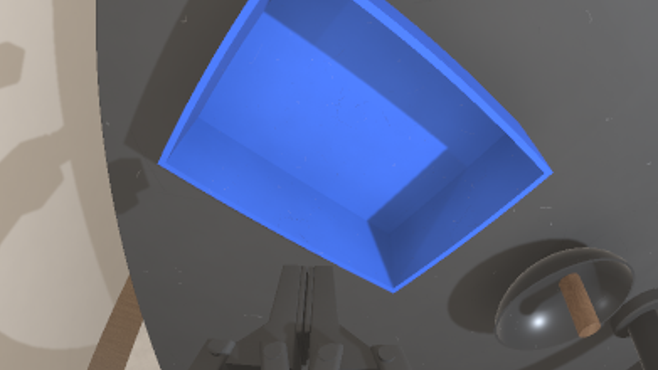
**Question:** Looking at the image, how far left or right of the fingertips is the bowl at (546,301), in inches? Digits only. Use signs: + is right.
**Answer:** 9.1

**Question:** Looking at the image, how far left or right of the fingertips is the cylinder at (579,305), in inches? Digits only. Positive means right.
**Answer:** 9.3

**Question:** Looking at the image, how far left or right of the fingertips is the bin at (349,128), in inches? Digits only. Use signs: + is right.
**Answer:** 0.6

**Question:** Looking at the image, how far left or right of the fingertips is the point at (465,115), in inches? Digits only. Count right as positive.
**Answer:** 3.5

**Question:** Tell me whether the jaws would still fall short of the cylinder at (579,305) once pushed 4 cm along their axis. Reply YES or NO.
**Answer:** YES.

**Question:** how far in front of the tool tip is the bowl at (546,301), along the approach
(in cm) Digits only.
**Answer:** 12.7

